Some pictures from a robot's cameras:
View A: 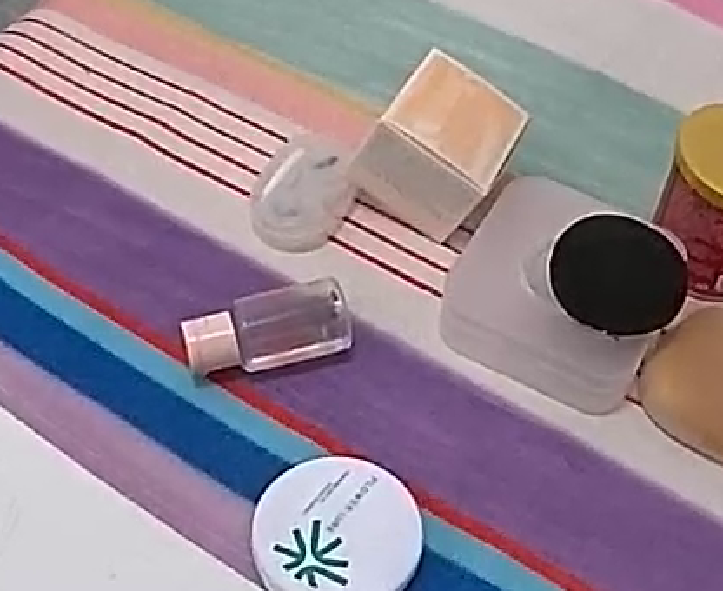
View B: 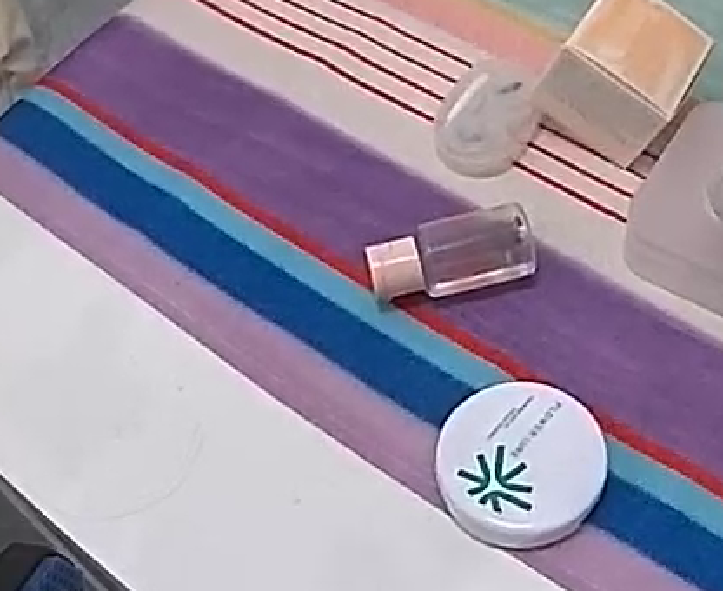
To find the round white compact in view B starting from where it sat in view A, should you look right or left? Right
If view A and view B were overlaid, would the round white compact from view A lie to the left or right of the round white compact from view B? Left
